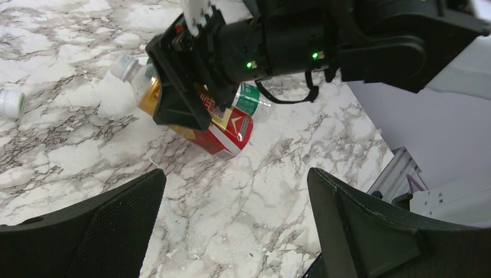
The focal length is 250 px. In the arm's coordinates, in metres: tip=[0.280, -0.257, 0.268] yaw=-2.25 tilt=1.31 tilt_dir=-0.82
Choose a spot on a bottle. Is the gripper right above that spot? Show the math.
Bottle: at (13, 98)
Where the gripper would land: (156, 217)
Error right in the picture: about -0.196 m
Error up in the picture: about 0.133 m
Picture right, in the arm's axes = (cos(yaw), sin(yaw)) = (cos(-2.25), sin(-2.25)) = (-0.628, -0.778)
Picture up, in the arm's axes = (-sin(yaw), cos(yaw)) = (0.778, -0.628)
Move = error right * picture right + error up * picture up = -0.196 * (-0.628, -0.778) + 0.133 * (0.778, -0.628) = (0.227, 0.069) m
New position = tip + move = (0.280, -0.257) + (0.227, 0.069) = (0.507, -0.188) m
Distance to move = sqrt(0.227^2 + 0.069^2) = 0.237 m
Lined up (within 0.02 m)? 0.237 >= 0.02, so no
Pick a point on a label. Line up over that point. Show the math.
Label: at (246, 102)
Where the gripper would land: (156, 217)
Error right in the picture: about 0.114 m
Error up in the picture: about 0.193 m
Picture right, in the arm's axes = (cos(yaw), sin(yaw)) = (cos(-2.25), sin(-2.25)) = (-0.628, -0.778)
Picture up, in the arm's axes = (-sin(yaw), cos(yaw)) = (0.778, -0.628)
Move = error right * picture right + error up * picture up = 0.114 * (-0.628, -0.778) + 0.193 * (0.778, -0.628) = (0.079, -0.210) m
New position = tip + move = (0.280, -0.257) + (0.079, -0.210) = (0.359, -0.467) m
Distance to move = sqrt(0.079^2 + (-0.210)^2) = 0.224 m
Lined up already (within 0.02 m)? 0.224 >= 0.02, so no
